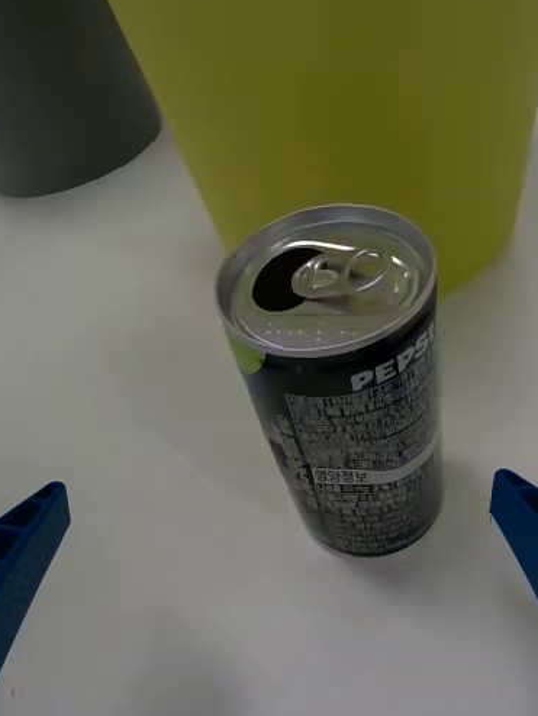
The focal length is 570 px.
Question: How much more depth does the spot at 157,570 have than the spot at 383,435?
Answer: roughly 5.8 cm

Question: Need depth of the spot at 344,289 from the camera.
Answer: roughly 12.9 cm

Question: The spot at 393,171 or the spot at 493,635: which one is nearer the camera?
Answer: the spot at 493,635

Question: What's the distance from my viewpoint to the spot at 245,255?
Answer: roughly 14.3 cm

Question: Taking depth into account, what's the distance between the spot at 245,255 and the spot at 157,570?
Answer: roughly 11.8 cm

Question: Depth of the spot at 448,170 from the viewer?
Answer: roughly 20.5 cm

